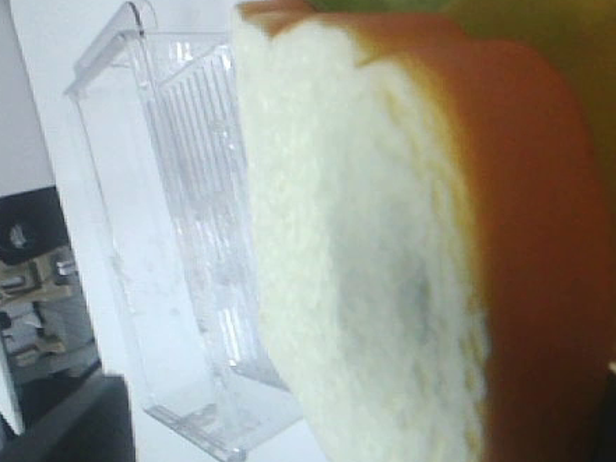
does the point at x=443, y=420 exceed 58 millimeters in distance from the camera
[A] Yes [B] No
[A]
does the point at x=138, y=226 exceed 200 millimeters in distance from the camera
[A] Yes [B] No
[A]
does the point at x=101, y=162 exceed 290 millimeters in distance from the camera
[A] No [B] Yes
[B]
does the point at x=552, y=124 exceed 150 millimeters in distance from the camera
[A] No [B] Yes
[A]
